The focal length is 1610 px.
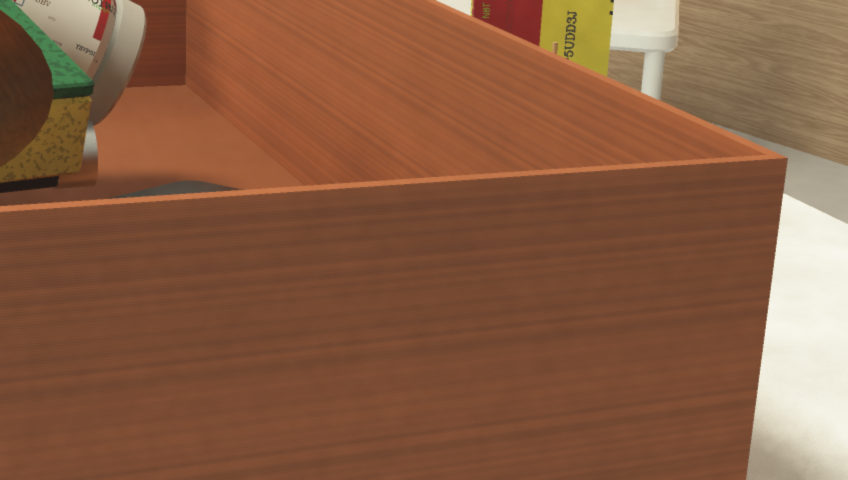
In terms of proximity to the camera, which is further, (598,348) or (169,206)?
(598,348)

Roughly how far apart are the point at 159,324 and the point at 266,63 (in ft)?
1.551

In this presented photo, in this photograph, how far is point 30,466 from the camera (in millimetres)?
376

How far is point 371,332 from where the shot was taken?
402 millimetres

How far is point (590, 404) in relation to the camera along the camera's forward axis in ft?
1.431

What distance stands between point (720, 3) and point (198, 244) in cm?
336.8

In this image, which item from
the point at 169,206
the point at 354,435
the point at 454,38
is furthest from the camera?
the point at 454,38

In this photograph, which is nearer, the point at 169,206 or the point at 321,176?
the point at 169,206

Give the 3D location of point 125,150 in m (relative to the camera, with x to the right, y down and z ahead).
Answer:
(-0.156, -0.047, 0.839)

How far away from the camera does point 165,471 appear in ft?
1.283

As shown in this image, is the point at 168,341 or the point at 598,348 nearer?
the point at 168,341

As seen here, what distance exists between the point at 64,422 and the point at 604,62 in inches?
20.95

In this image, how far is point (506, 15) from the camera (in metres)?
0.850

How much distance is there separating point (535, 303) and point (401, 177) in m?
0.267

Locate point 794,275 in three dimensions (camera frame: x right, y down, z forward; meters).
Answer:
(0.165, 0.016, 0.715)

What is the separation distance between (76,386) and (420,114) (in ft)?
0.999

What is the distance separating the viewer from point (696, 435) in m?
0.455

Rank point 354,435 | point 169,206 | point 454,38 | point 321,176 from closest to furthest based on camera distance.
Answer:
point 169,206 → point 354,435 → point 454,38 → point 321,176

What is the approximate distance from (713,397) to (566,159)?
0.121 metres

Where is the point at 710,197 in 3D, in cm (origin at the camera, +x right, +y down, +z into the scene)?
(7.7, -1.1, 43.1)

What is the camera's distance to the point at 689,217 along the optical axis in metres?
0.430

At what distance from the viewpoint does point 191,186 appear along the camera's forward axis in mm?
608

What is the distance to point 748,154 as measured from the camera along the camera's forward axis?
1.465 feet
